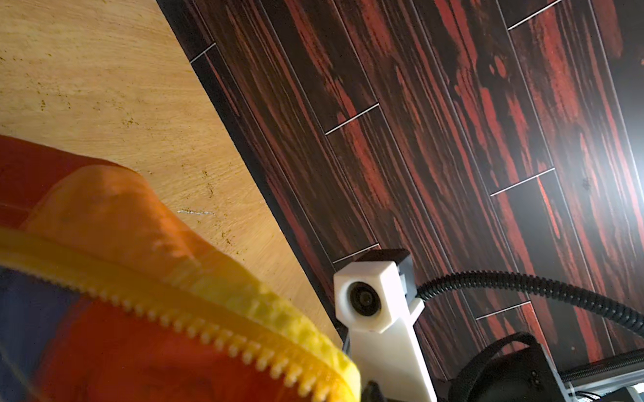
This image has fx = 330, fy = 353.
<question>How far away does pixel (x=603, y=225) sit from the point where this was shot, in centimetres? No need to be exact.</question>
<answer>~53 cm</answer>
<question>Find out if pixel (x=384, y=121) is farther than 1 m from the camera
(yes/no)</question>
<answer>No</answer>
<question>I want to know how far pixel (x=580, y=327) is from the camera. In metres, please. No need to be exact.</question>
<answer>~0.59 m</answer>
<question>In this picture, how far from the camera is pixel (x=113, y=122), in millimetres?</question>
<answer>~405 mm</answer>
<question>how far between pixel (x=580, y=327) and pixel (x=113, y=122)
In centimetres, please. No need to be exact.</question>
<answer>~84 cm</answer>
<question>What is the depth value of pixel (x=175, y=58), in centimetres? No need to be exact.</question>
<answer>~56 cm</answer>
